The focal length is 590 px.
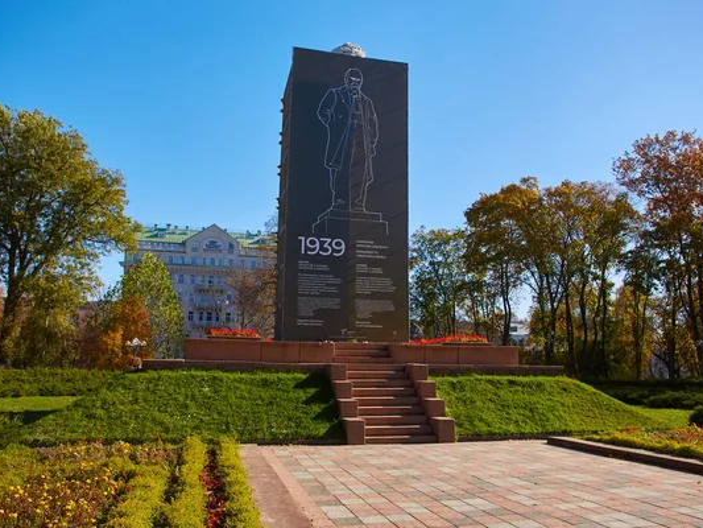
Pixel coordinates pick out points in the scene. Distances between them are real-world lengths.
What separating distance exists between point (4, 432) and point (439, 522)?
749 centimetres

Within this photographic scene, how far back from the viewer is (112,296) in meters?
47.1

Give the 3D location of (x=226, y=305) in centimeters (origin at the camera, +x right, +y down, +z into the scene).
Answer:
(-1565, 519, 7381)

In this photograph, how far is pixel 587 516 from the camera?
20.8 ft

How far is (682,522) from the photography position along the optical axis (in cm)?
609

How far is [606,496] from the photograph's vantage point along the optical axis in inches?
288

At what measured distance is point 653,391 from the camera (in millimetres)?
25164

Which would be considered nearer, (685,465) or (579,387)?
(685,465)

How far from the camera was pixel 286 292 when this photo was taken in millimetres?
18110

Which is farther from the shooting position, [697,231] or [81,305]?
[81,305]

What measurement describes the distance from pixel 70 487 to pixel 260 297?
36634 millimetres

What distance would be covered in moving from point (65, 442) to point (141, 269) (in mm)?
36882

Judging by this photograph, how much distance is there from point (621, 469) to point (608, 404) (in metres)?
6.79

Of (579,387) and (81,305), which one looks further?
(81,305)

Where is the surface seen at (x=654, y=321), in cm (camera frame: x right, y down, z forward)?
(2331, 441, 4513)

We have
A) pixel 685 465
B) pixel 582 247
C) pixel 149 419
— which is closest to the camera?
pixel 685 465

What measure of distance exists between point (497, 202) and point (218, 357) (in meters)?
24.2

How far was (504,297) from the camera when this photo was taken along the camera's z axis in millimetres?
41572

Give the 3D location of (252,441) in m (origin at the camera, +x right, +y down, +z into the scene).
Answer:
(-2.00, 3.60, 11.97)

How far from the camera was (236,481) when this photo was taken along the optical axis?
6948 millimetres

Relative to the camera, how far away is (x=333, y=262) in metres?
18.7

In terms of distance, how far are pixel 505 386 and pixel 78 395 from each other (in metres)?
15.7

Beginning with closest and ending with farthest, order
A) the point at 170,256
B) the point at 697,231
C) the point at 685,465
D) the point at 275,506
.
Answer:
the point at 275,506 < the point at 685,465 < the point at 697,231 < the point at 170,256
